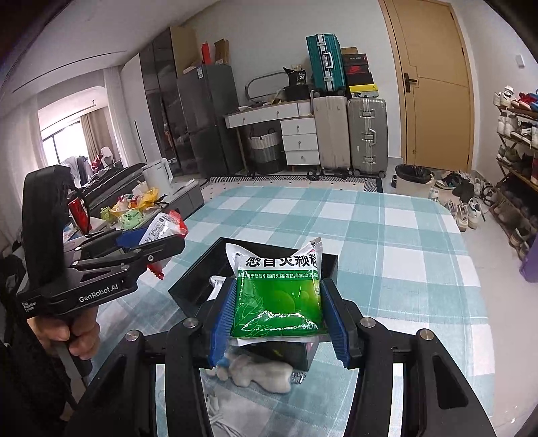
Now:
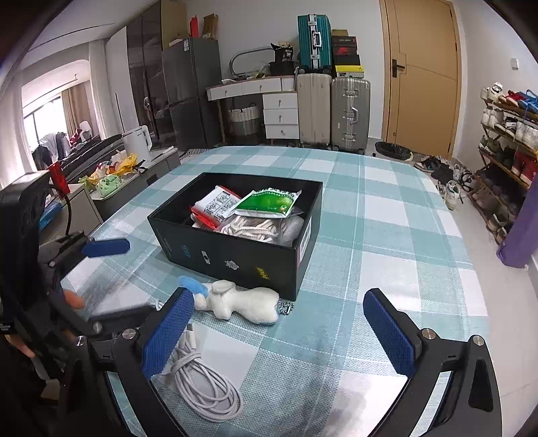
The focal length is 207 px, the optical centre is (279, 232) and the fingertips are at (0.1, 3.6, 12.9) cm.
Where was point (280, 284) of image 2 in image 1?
[293, 361]
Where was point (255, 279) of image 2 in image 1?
[271, 354]
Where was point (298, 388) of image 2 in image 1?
out of view
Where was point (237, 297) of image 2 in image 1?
[255, 370]
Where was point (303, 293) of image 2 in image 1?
[315, 363]
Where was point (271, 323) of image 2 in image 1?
[285, 392]
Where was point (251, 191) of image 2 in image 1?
[271, 260]
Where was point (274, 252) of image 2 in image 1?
[287, 344]
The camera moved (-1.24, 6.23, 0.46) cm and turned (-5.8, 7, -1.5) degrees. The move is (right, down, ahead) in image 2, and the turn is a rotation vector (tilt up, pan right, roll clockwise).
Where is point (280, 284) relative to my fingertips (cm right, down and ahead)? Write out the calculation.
Same point in image 1: (293, 361)
Lens distortion: too large to triangulate
Depth by eye ≈ 18.5 cm
Right of the camera ≈ 0.1 cm
Down from the camera ≈ 4.8 cm
From the fingertips = (right, down, depth) - fingertips = (0.1, 4.8, 18.5) - (0.1, 3.6, 12.9) = (0.0, 1.2, 5.6) cm
Is that point where the fingertips would close? no
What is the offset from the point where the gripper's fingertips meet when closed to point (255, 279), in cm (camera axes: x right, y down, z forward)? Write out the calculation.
Same point in image 1: (271, 354)
Lens distortion: too large to triangulate
Depth by eye ≈ 19.3 cm
Right of the camera = (x - centre x) * depth / focal length = (255 - 279) * 19.3 / 207 = -2.2 cm
Down from the camera = (y - centre y) * depth / focal length = (279 - 232) * 19.3 / 207 = 4.4 cm
From the fingertips = (right, down, depth) - fingertips = (-2.2, 4.4, 19.3) - (0.1, 3.6, 12.9) = (-2.3, 0.8, 6.4) cm
Is that point where the fingertips would close? no
